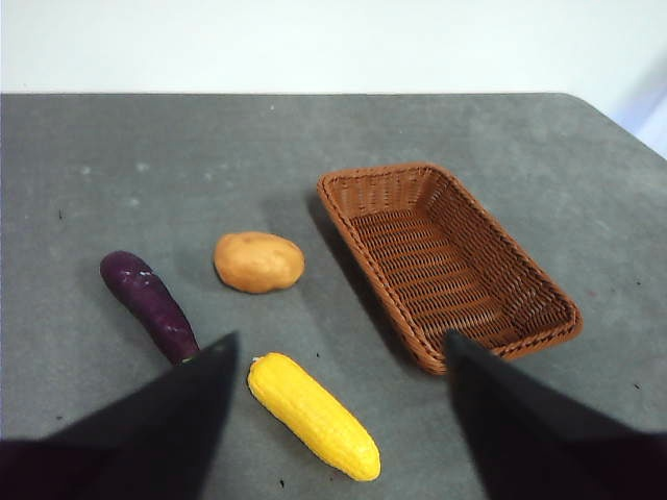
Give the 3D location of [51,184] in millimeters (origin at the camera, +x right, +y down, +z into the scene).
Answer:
(-339, -77, 557)

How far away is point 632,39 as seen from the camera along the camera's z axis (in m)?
1.051

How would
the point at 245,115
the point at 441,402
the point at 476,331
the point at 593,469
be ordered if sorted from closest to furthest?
1. the point at 593,469
2. the point at 441,402
3. the point at 476,331
4. the point at 245,115

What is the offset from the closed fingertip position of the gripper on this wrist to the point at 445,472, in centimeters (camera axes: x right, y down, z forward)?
(8.8, 16.0, 26.8)

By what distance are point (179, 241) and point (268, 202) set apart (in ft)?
0.422

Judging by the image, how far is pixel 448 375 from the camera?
0.410 feet

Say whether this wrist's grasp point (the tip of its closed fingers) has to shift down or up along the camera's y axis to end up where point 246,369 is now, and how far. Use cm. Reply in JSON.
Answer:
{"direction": "down", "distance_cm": 8.2}

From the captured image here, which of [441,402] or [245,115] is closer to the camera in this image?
[441,402]

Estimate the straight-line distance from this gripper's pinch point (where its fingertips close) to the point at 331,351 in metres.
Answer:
0.341

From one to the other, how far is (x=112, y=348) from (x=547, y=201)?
2.097 feet

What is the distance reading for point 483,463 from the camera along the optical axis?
0.106m

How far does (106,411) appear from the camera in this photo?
3.43 inches

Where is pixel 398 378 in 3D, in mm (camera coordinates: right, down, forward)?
(55, 124, 458)

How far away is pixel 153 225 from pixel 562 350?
480 mm

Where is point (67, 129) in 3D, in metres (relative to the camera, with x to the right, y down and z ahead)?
(-0.367, -0.163, 0.638)

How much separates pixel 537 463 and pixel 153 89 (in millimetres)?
795

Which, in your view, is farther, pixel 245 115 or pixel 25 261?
pixel 245 115

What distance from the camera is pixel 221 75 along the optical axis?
30.30 inches

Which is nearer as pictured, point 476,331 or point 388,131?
point 476,331

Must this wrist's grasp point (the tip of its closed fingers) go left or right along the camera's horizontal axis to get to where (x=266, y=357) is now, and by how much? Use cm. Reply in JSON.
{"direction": "left", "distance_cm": 6.4}

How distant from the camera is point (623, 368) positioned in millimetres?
526

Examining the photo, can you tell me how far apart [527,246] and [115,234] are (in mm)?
521

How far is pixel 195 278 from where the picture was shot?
49.8cm

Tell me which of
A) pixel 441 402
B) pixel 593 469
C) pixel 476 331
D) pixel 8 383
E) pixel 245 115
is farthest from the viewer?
pixel 245 115

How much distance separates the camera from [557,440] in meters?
0.078

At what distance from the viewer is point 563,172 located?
82.2cm

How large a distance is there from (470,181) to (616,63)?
0.634 meters
